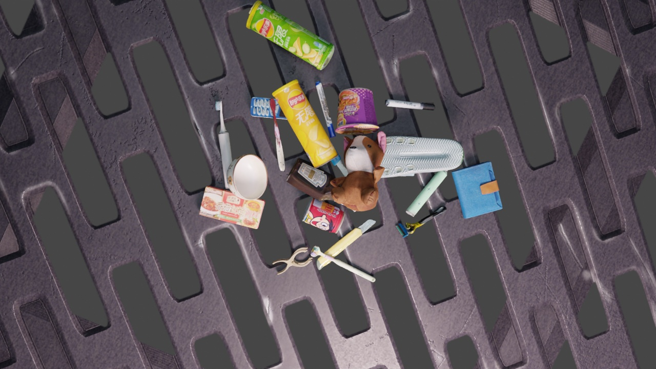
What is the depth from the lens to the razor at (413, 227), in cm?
123.8
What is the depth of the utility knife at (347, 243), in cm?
122.7
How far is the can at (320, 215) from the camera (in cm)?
119.4
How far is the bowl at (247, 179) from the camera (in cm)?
116.7
